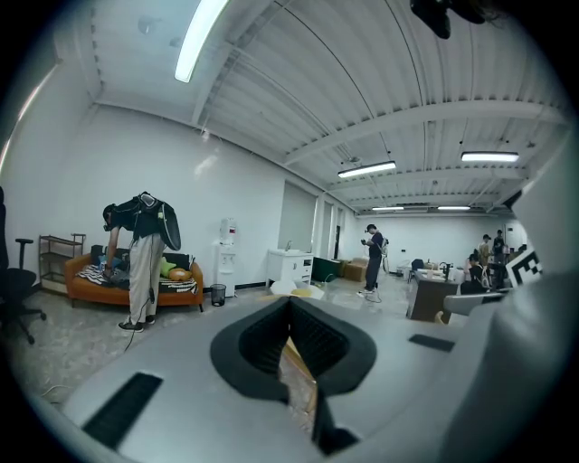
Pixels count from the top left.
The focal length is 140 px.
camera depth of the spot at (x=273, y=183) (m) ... 2.91
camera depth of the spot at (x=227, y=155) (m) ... 2.15
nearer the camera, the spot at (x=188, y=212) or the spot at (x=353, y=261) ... spot at (x=188, y=212)
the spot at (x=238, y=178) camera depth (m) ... 2.33
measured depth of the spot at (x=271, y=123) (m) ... 1.86
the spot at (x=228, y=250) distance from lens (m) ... 1.99
